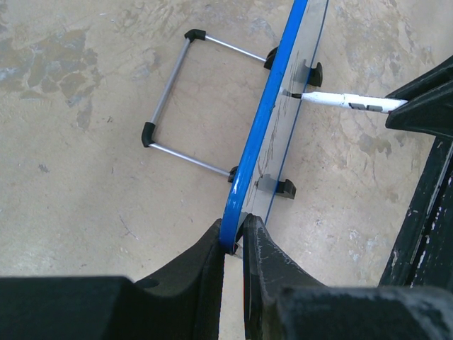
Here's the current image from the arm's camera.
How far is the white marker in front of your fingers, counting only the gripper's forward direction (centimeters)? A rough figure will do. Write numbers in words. nine centimetres
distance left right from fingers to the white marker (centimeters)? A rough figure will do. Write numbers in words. seven centimetres right
